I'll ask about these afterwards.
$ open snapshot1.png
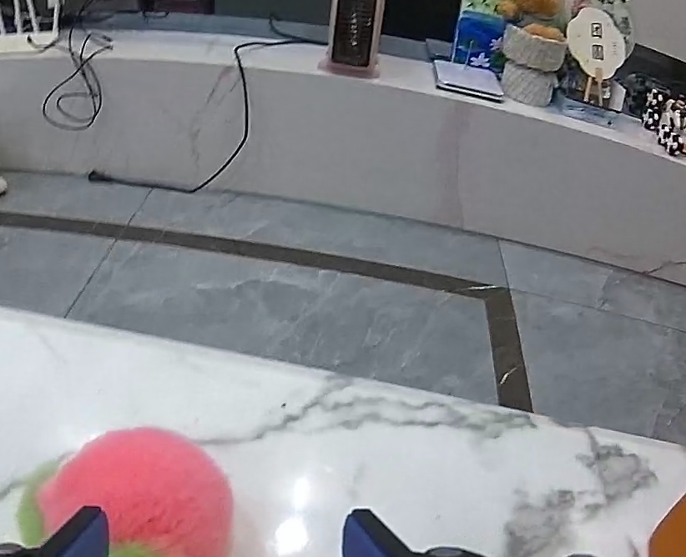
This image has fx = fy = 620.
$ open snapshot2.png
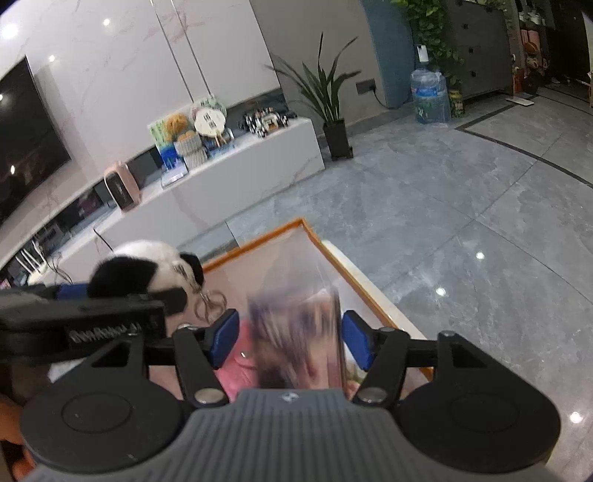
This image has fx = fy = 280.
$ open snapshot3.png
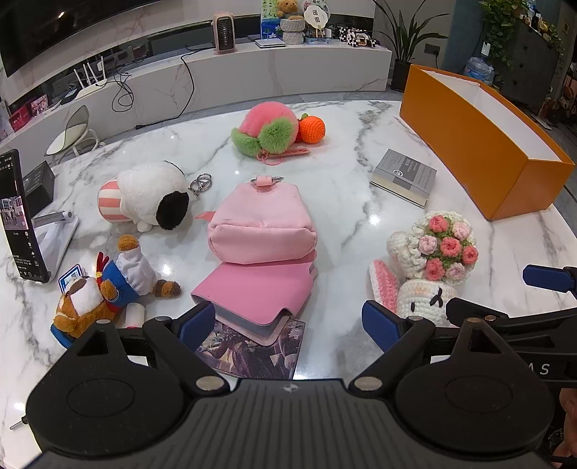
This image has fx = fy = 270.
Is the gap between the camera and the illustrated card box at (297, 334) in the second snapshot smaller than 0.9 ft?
yes
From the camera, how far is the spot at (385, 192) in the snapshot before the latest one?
approx. 3.8 ft
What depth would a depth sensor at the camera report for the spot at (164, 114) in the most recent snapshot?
approx. 4.1 ft
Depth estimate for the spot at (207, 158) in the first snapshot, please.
approx. 4.4 ft
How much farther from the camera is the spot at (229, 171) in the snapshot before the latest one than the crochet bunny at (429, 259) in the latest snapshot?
3.6 ft
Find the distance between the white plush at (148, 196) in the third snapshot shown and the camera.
approx. 0.8 ft
